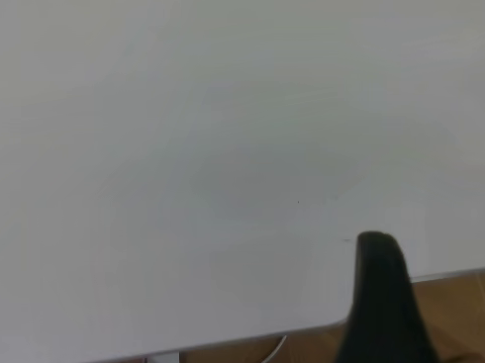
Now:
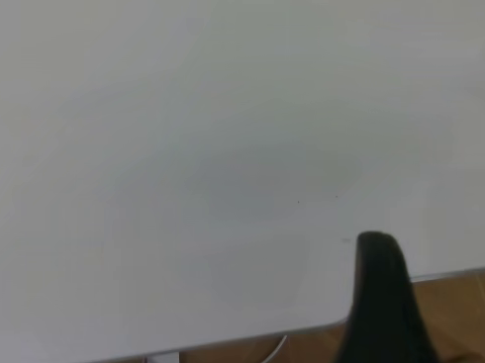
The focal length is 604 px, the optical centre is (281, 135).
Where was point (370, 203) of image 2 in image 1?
[370, 203]
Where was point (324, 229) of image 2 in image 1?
[324, 230]
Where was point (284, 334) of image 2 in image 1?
[284, 335]
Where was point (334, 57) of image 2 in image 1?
[334, 57]
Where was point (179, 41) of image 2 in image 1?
[179, 40]
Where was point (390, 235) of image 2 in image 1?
[390, 236]
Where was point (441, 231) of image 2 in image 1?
[442, 232]
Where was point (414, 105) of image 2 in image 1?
[414, 105]
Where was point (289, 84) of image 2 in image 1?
[289, 84]
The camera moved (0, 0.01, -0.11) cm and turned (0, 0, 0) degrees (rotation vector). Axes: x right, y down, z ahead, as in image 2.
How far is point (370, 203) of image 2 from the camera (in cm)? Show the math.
Same point in image 1: (370, 203)
Lens distortion: small
Corrected for the turn = (370, 203) rotated by (0, 0, 0) degrees = (370, 203)
Shift in x = 370 - 370 = 0 px, too small to triangulate
Estimated depth ≈ 49.4 cm
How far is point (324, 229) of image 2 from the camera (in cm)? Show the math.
Same point in image 1: (324, 230)
Lens distortion: small
Corrected for the turn = (324, 230) rotated by (0, 0, 0) degrees = (324, 230)
Shift in y = 230 - 229 = 1 px, too small to triangulate
Estimated depth ≈ 48.6 cm
